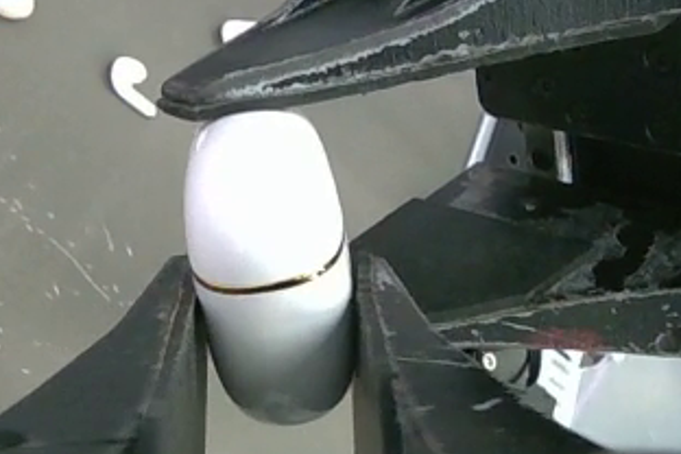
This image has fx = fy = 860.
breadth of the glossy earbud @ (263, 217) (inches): 0.9
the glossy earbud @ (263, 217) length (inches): 1.8
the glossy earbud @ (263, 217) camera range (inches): 4.5
